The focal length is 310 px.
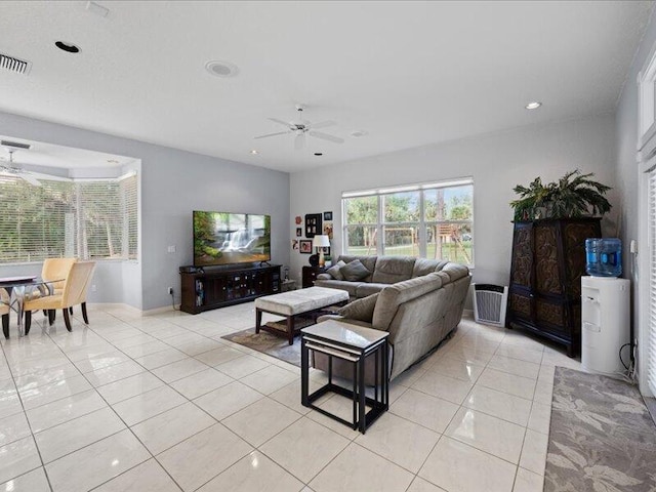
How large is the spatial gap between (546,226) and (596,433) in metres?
2.33

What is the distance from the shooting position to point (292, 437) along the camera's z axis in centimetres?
205

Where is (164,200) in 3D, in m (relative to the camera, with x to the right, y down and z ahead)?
(-2.83, -0.79, 5.30)

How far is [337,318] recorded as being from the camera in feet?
9.21

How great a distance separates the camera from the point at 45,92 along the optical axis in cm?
326

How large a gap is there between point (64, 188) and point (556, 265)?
319 inches

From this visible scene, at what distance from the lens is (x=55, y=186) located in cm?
573

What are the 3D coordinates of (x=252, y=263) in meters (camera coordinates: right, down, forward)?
(-1.61, 0.38, 6.54)

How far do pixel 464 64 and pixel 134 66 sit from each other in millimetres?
2988

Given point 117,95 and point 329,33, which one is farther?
point 117,95

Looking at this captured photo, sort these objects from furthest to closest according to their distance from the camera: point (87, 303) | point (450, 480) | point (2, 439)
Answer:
point (87, 303), point (2, 439), point (450, 480)

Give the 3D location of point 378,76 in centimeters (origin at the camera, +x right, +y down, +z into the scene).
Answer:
(50, -166, 299)

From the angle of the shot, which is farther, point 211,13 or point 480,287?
point 480,287

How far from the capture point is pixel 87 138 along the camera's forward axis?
176 inches

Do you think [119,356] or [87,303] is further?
[87,303]

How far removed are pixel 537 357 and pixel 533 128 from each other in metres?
3.14

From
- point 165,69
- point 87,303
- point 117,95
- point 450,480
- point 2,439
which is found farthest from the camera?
point 87,303

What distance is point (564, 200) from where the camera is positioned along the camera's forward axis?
11.4 feet

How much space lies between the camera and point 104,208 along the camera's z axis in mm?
5895

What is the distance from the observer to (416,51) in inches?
102

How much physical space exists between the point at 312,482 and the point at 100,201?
6403 mm

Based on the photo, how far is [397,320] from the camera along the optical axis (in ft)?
8.19

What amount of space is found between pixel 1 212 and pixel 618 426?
835 centimetres
